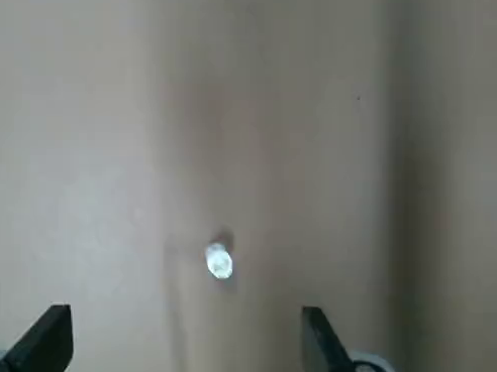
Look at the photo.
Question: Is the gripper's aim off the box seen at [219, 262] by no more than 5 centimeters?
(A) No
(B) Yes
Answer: A

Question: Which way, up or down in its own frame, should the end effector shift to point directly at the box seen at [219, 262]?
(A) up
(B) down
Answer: B

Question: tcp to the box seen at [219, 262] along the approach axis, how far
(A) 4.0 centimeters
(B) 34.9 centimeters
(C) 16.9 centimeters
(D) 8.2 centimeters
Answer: B

